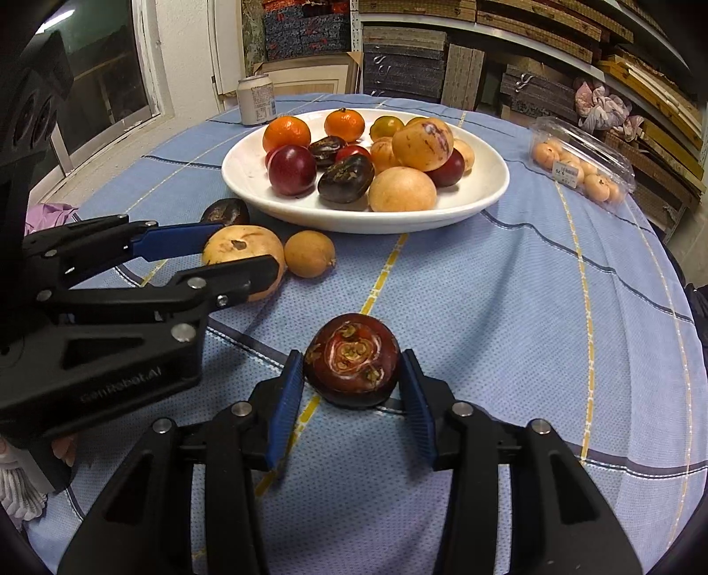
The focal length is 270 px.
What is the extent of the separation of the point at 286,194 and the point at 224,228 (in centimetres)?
6.6

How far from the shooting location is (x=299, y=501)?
8.7cm

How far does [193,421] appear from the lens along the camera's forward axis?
10.7 centimetres

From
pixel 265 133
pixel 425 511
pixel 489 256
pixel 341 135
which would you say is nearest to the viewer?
pixel 425 511

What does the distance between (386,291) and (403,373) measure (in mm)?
59

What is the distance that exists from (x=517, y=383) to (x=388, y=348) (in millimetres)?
74

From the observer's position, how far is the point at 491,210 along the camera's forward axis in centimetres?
20.6

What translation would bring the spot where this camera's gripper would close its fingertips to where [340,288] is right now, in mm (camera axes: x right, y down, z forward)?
(-6, -38, 28)

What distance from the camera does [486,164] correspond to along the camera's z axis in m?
0.216

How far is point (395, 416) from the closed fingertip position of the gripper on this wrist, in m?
0.033

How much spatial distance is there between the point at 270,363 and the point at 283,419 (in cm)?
5.2

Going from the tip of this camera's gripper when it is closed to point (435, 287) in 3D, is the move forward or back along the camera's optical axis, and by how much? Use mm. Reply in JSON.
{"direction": "forward", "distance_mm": 26}

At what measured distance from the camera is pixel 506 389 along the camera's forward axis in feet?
0.372

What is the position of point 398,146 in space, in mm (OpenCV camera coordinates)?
(33, -98, 163)

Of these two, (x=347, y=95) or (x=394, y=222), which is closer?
(x=394, y=222)

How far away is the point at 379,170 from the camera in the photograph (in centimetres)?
21.2

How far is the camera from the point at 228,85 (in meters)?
1.082

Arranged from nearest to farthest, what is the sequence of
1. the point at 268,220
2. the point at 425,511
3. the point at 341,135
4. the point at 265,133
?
the point at 425,511 → the point at 268,220 → the point at 265,133 → the point at 341,135

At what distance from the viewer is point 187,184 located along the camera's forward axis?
0.847ft

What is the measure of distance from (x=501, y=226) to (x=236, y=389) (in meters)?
0.218

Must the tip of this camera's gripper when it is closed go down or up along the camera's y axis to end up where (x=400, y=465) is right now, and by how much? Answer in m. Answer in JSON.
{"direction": "down", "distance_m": 0.036}

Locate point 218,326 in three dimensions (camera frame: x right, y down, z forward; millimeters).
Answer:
(-75, 20, 143)

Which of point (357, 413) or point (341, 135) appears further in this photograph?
point (341, 135)

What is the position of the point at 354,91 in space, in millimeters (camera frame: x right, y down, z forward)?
(24, -962, 1052)

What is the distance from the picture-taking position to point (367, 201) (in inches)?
7.52

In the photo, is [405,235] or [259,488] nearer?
[259,488]

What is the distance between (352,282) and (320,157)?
0.424 feet
